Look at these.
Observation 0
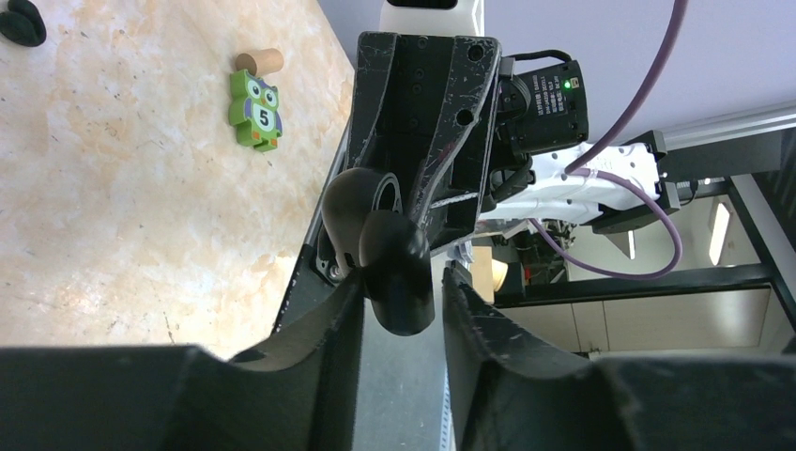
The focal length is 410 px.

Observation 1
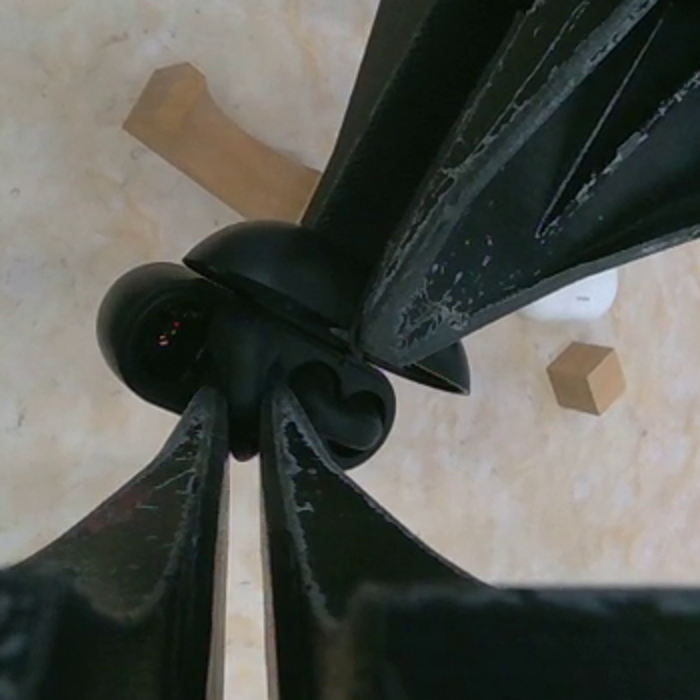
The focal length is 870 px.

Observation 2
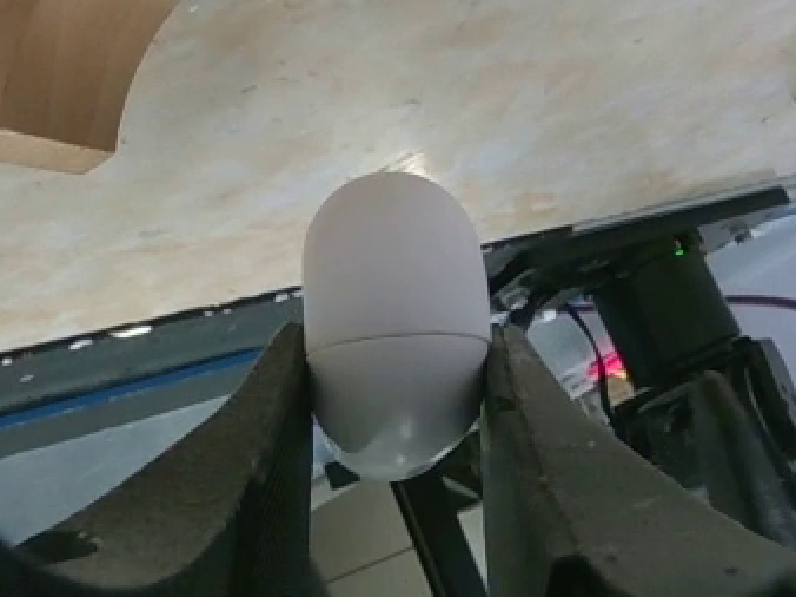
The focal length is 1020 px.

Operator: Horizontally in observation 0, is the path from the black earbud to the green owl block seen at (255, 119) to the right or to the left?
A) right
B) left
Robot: A)
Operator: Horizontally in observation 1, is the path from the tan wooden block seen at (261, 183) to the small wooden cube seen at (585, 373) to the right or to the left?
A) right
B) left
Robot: A)
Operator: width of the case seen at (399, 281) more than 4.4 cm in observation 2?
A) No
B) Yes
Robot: A)
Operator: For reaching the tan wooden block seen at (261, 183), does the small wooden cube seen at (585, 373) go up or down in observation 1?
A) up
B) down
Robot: A)
